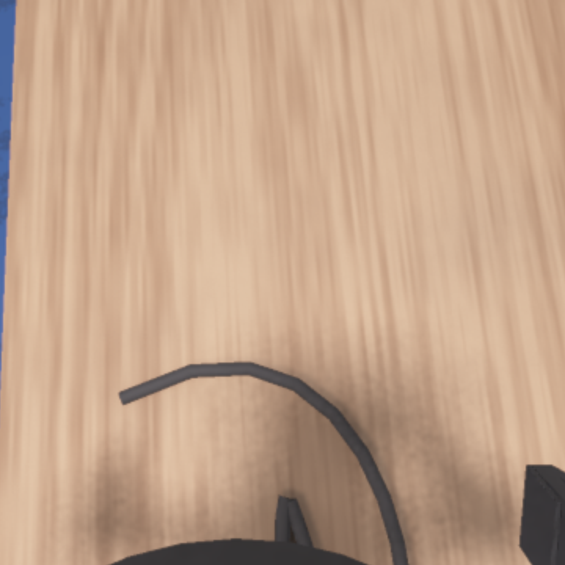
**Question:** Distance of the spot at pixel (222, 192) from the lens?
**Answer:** 36.1cm

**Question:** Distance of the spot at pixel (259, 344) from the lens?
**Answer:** 33.9cm

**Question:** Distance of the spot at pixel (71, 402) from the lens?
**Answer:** 33.0cm

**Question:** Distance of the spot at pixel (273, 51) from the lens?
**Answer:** 38.5cm

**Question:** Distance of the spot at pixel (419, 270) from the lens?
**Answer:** 35.1cm

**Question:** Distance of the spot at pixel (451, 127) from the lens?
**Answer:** 37.3cm

